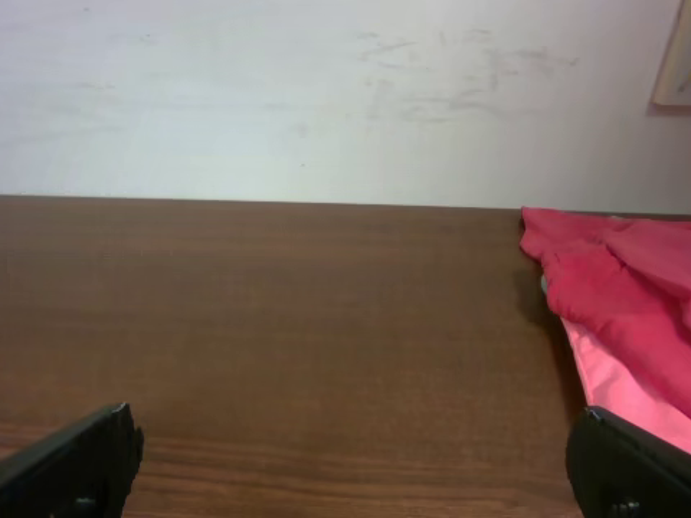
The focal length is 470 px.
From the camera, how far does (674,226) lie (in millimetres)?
435

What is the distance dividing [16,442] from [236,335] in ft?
0.522

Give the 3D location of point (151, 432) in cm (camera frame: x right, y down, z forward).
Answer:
(-12.5, 11.2, 30.3)

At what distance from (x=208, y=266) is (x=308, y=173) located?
0.200 metres

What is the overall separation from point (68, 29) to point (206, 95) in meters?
0.167

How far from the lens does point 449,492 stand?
0.266 m

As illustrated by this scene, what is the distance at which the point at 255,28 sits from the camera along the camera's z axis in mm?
529

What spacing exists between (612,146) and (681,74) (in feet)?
0.336

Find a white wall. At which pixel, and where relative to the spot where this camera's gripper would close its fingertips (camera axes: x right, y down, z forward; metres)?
[300, 87], offset (-0.055, -0.241, 0.465)

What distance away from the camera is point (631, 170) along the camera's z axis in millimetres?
597

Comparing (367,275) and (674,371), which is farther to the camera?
(367,275)

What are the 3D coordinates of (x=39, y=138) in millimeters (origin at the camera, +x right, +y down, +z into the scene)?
(-394, -155, 603)

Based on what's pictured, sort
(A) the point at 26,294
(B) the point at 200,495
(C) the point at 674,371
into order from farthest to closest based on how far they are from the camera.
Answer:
(A) the point at 26,294, (C) the point at 674,371, (B) the point at 200,495

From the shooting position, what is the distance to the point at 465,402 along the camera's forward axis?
326 millimetres

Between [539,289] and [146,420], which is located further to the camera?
[539,289]

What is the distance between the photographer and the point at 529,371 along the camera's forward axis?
35.2cm

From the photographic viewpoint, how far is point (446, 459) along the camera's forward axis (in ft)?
0.935

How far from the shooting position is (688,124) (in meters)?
0.565
